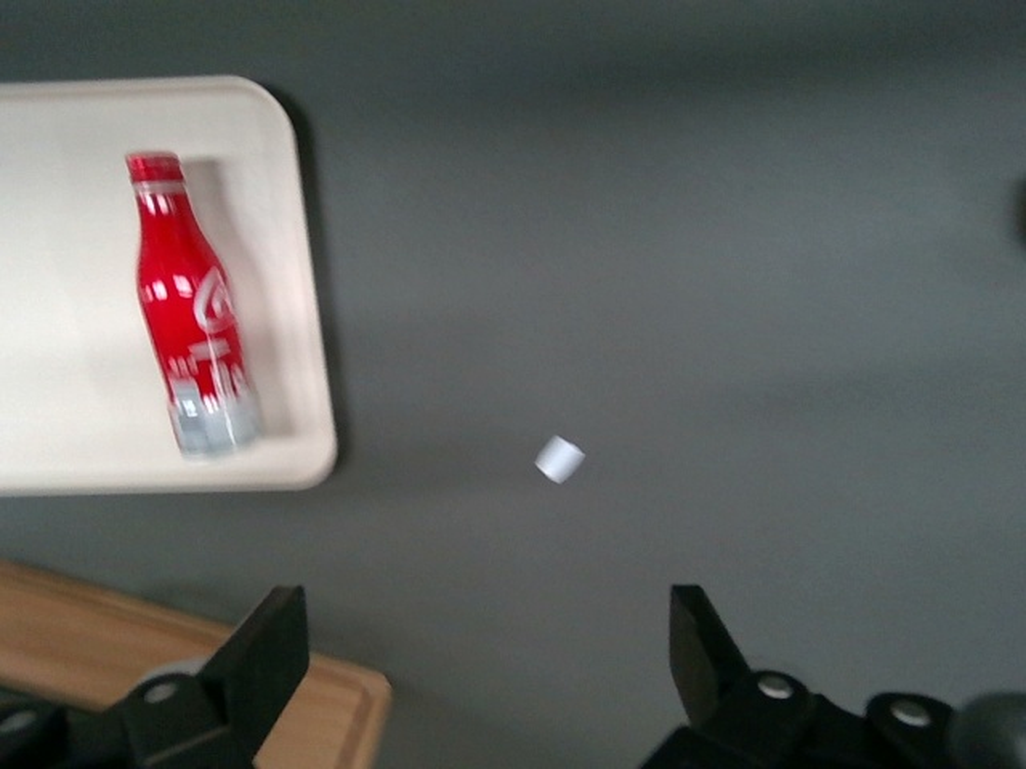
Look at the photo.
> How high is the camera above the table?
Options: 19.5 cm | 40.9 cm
40.9 cm
